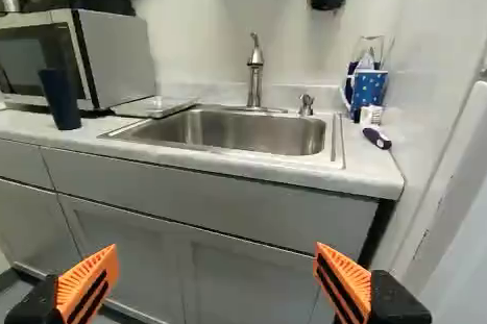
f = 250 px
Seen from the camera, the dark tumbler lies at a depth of 68 centimeters.
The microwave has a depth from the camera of 82 centimeters.
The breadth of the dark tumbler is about 7 centimeters.
